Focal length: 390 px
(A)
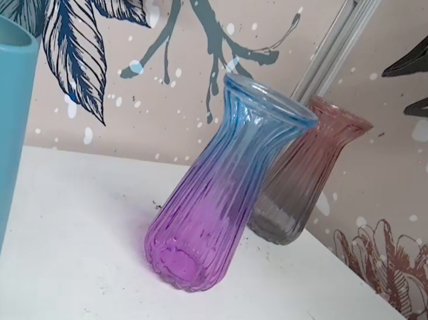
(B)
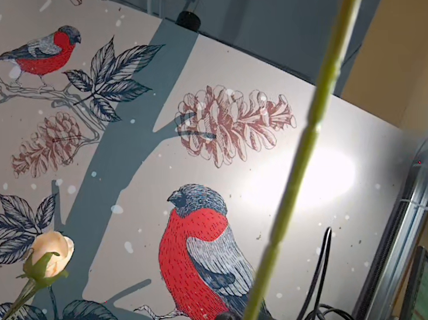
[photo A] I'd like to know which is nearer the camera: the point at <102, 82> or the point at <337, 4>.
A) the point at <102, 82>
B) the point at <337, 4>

A)

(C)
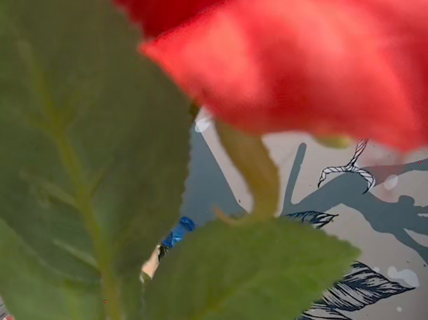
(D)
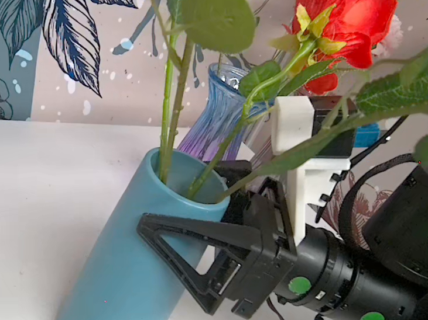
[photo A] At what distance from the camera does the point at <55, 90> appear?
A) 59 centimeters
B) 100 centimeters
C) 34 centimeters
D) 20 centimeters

A)

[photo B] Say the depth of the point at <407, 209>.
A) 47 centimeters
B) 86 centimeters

B)

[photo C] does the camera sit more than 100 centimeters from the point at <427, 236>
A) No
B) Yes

A)

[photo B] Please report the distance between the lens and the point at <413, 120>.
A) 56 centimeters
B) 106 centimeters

B)

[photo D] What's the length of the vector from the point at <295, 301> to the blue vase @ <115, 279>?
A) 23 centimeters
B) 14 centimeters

B)

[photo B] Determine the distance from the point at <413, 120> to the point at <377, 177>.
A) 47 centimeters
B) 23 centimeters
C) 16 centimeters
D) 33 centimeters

B)

